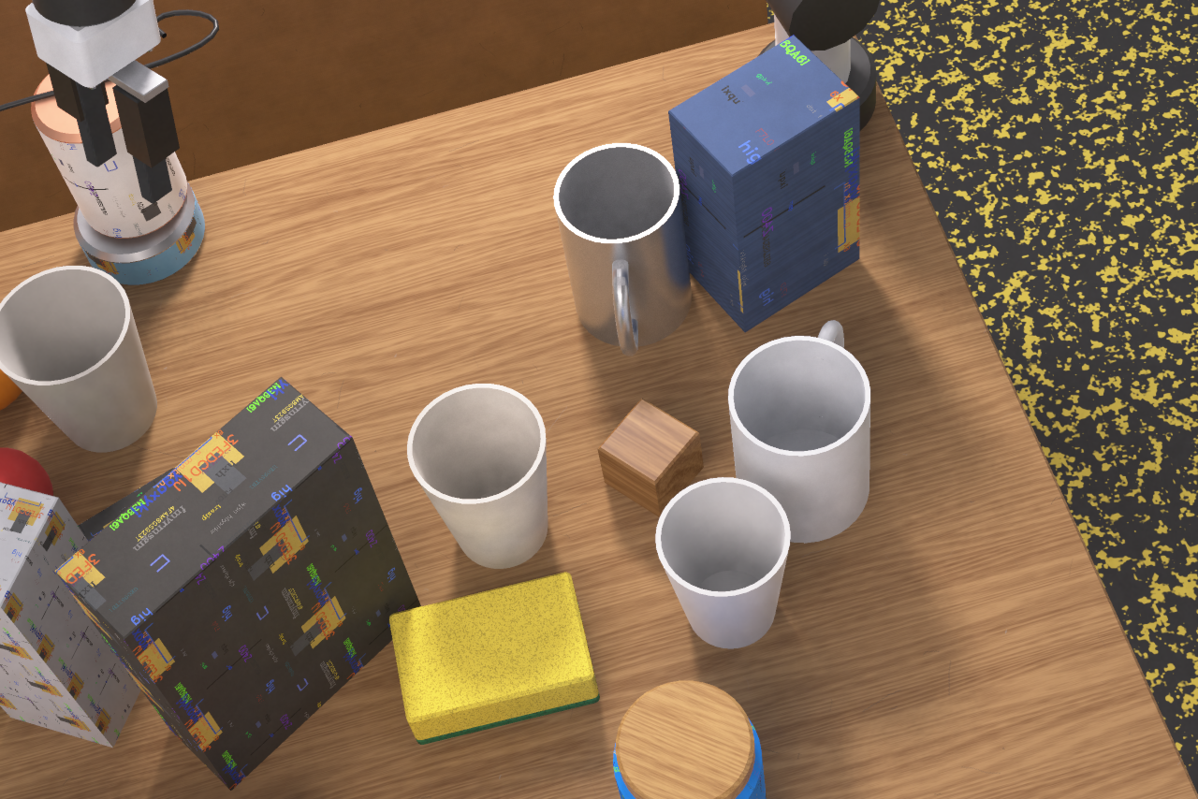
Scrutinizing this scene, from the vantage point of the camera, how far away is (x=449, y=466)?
1237 mm

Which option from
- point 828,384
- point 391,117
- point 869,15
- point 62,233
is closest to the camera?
point 828,384

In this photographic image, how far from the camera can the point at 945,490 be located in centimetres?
124.8

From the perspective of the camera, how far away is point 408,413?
132.0cm

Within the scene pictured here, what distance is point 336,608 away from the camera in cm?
115.9

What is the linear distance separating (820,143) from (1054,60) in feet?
4.12

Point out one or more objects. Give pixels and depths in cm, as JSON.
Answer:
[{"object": "cube", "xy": [650, 457], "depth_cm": 123.1}, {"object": "sponge", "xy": [492, 659], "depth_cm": 118.0}]

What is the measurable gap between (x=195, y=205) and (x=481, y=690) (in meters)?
0.43

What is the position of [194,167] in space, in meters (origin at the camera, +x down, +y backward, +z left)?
(-0.207, -1.803, 0.360)

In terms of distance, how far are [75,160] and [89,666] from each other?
1.118 feet

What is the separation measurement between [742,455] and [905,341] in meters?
0.18

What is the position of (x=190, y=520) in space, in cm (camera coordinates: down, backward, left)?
(6.3, -104.9, 21.1)

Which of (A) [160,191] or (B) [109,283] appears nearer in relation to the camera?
(A) [160,191]

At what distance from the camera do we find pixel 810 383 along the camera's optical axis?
123.1 centimetres

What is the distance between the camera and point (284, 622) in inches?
44.28

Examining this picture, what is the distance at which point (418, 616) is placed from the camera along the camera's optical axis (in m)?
1.20

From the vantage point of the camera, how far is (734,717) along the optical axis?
103.3 centimetres

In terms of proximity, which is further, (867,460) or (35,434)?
(35,434)
